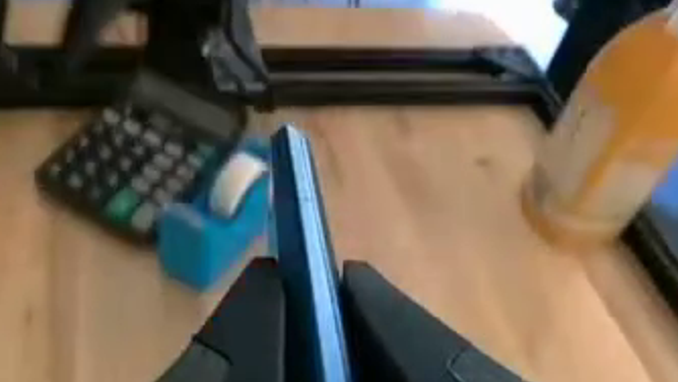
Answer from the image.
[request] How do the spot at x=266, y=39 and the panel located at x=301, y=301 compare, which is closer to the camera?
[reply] the panel located at x=301, y=301
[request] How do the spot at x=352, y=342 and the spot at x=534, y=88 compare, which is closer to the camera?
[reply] the spot at x=352, y=342
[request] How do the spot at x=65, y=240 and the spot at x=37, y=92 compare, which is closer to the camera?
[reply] the spot at x=65, y=240
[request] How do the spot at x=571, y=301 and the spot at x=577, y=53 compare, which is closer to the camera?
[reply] the spot at x=571, y=301
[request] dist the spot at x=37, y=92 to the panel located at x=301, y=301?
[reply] 54.7cm
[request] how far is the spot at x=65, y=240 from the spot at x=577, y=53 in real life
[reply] 118.2cm
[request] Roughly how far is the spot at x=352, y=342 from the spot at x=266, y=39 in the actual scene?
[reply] 64.2cm
